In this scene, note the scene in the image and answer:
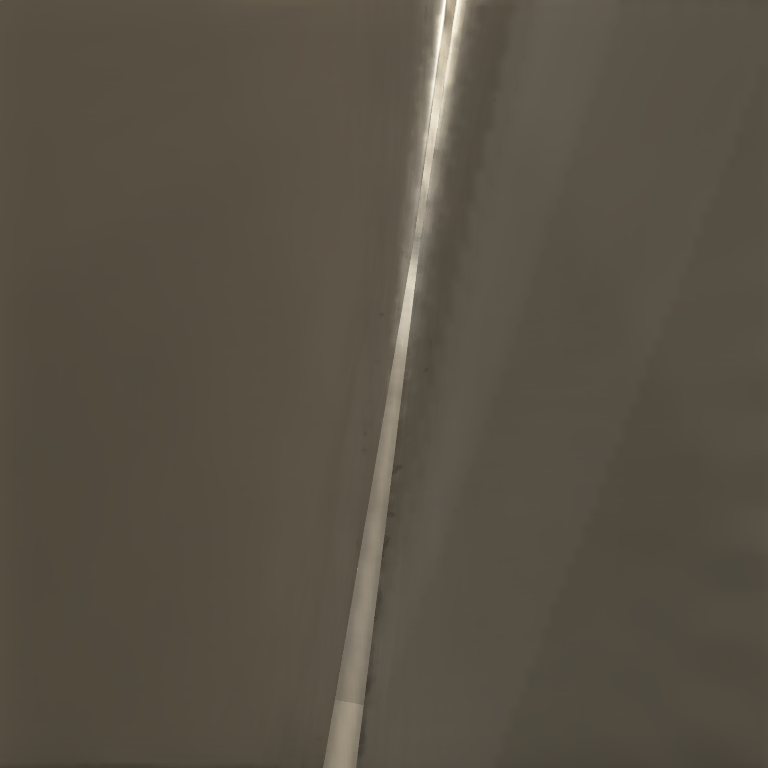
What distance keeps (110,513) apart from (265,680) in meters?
0.167

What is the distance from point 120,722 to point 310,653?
0.303 metres

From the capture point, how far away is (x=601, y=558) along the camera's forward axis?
0.051 metres

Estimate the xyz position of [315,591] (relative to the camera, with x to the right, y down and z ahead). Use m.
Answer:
(-0.059, 0.180, 0.277)

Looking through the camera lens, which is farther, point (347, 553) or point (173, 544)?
point (347, 553)

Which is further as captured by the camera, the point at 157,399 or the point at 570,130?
the point at 570,130

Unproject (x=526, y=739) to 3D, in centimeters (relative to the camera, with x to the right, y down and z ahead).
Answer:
(2.9, 7.2, 6.5)

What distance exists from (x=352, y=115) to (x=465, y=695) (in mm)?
256

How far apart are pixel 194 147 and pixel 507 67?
0.209 meters

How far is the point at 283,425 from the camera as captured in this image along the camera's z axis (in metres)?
0.132

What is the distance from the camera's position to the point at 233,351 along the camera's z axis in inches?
3.33

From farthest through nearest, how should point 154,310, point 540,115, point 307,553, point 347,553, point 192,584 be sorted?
point 347,553, point 307,553, point 540,115, point 192,584, point 154,310

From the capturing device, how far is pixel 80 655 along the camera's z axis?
2.02 inches

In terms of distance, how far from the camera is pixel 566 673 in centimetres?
5.5

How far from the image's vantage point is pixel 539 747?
6.0 centimetres

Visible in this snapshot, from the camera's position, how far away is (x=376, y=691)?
19.02 inches

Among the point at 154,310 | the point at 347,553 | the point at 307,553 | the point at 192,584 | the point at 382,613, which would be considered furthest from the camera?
the point at 382,613

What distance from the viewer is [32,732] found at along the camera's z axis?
4.5cm

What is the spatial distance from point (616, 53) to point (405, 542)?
0.395 metres

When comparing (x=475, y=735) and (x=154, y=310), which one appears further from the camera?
(x=475, y=735)

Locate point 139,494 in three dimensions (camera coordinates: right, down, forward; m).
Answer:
(-0.045, 0.020, 0.059)

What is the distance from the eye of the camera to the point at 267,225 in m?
0.093

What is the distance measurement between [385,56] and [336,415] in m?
0.276
